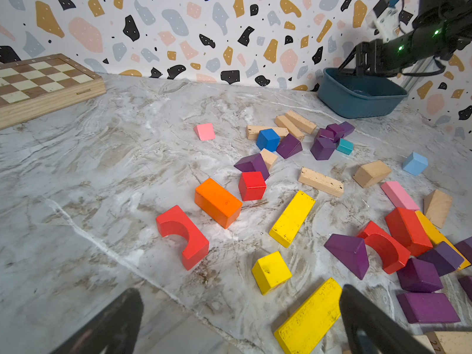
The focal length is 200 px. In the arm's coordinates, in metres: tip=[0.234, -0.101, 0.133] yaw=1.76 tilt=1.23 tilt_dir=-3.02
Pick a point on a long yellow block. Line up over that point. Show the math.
Long yellow block: at (307, 315)
Where the gripper would land: (215, 336)
Offset right in the image ≈ 0.087 m
Offset up in the image ≈ 0.016 m
Image right, in the arm's axes = (cos(yaw), sin(yaw)) = (cos(1.76), sin(1.76)) = (-0.188, 0.982)
Image up, in the arm's axes = (-sin(yaw), cos(yaw)) = (-0.982, -0.188)
Move = offset right × image right + offset up × image up = 0.087 × (-0.188, 0.982) + 0.016 × (-0.982, -0.188) = (-0.032, 0.082) m
Goal = tip + move = (0.234, -0.101) + (-0.032, 0.082) = (0.202, -0.019) m
Distance to move = √((-0.032)² + 0.082²) = 0.088 m
Lined up already (within 0.02 m)? 0.088 ≥ 0.02, so no
